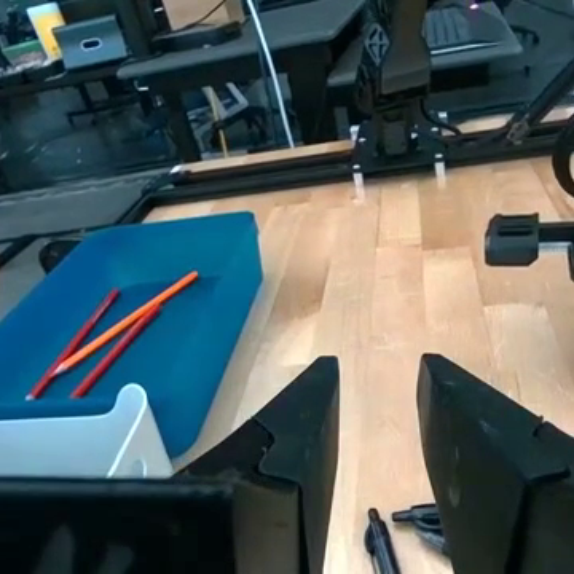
- If we only count the gripper's forward direction, how far is the black clip pen near (377, 534) from the fingertips, in cm? Leave out the unit.
= 11.8
- What's the vertical misalignment between the gripper heading and the black clip pen near (377, 534), seen in the wrist cam, in cm? Leave out the unit. Count down as positive.
= +16.1
